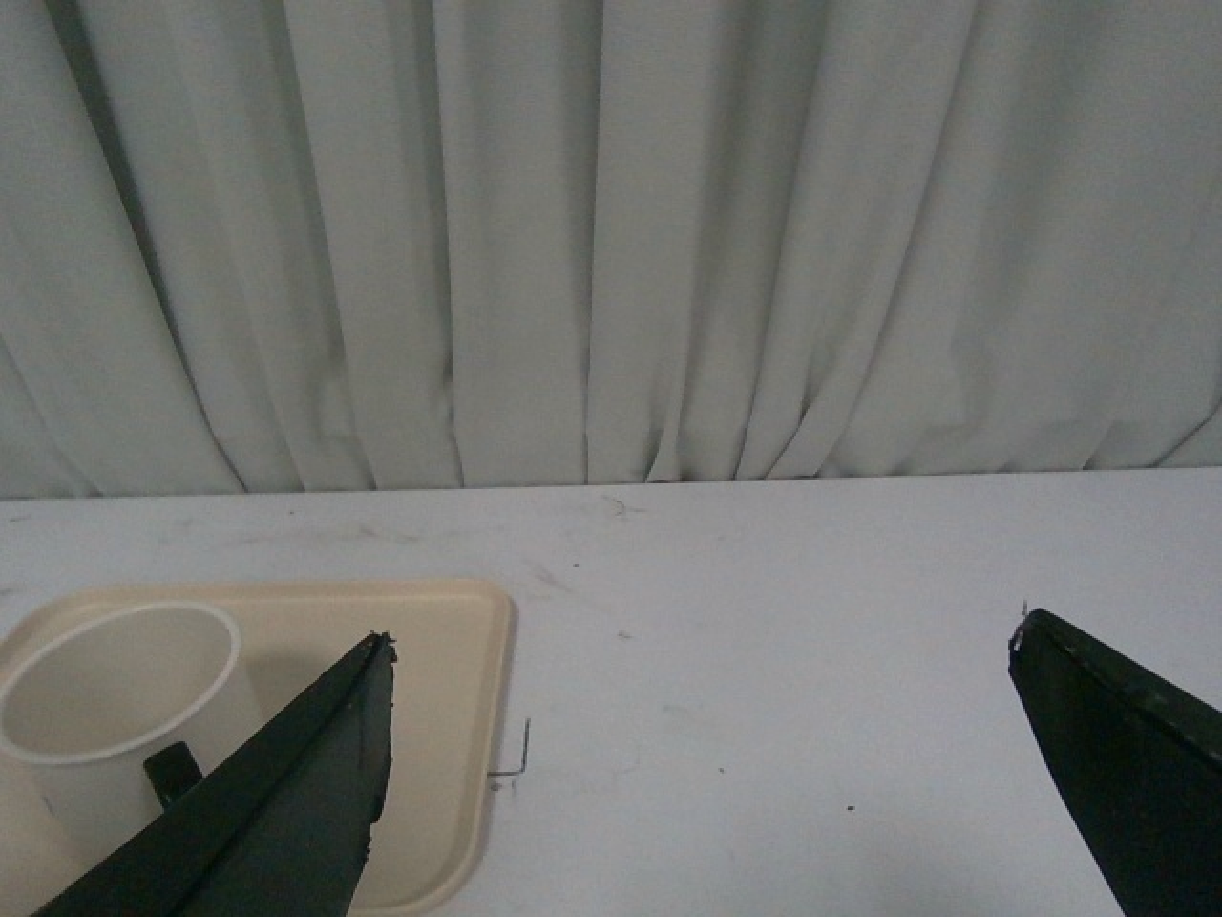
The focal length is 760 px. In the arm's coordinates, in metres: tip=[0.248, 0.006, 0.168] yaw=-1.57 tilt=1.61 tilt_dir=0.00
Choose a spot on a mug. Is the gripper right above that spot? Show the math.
Mug: pixel (142, 679)
Where the gripper would land: below the image
Gap right in the image ≈ -0.239 m
Gap up in the image ≈ 0.198 m
Image right, in the arm's axes = (cos(yaw), sin(yaw)) = (cos(-1.57), sin(-1.57)) = (0.001, -1.000)
Image up, in the arm's axes = (-sin(yaw), cos(yaw)) = (1.000, 0.001)
Move = gap right × image right + gap up × image up = -0.239 × (0.001, -1.000) + 0.198 × (1.000, 0.001) = (0.198, 0.239) m
Goal = tip + move = (0.248, 0.006) + (0.198, 0.239) = (0.446, 0.245) m
Distance to move = √(0.198² + 0.239²) = 0.310 m
Lined up (within 0.02 m)? 0.310 ≥ 0.02, so no
